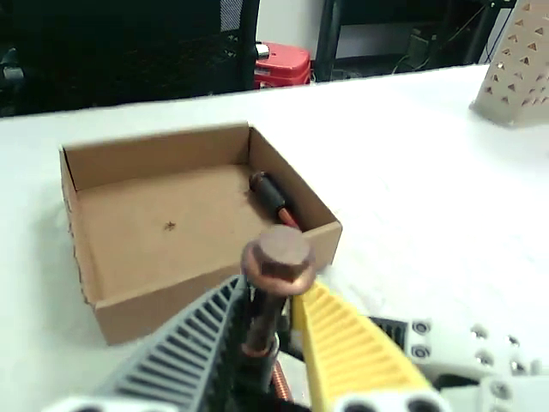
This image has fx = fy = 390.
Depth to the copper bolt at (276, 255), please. About 10.9 cm
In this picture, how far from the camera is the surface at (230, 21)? About 78.5 cm
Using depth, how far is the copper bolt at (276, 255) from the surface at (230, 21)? About 78.5 cm
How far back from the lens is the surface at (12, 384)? About 19.2 cm
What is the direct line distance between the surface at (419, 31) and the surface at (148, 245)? About 220.7 cm
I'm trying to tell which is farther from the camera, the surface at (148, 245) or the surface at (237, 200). The surface at (237, 200)
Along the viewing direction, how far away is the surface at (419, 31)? About 206.5 cm
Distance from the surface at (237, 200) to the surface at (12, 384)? About 18.2 cm
